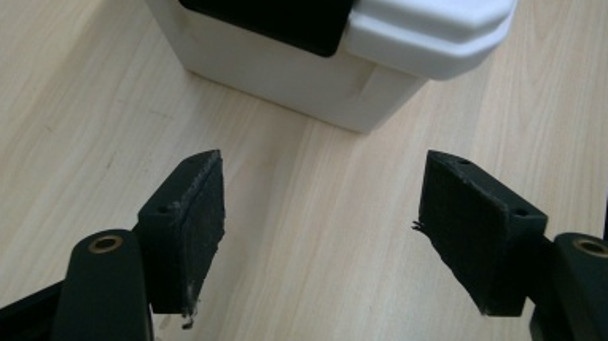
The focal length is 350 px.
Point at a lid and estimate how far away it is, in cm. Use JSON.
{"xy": [432, 11], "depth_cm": 11.5}
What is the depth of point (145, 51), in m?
0.266
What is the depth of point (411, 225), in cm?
23.9
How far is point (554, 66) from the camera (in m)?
0.278
